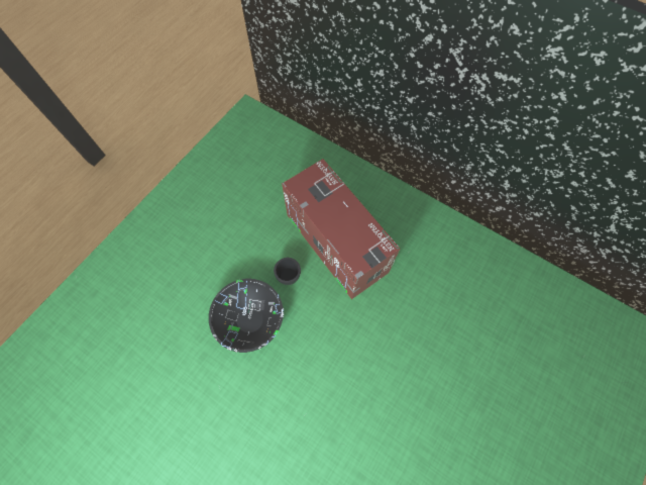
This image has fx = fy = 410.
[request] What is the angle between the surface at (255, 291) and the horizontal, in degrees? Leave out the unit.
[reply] 48
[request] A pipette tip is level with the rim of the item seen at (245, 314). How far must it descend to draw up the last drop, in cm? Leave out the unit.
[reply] 4.5
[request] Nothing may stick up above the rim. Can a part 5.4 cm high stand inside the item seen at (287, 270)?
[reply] No
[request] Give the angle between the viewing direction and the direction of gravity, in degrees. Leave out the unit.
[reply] 23
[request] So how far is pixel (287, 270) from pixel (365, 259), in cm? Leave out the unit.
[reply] 20.1
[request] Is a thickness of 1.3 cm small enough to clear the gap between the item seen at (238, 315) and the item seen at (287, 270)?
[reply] Yes
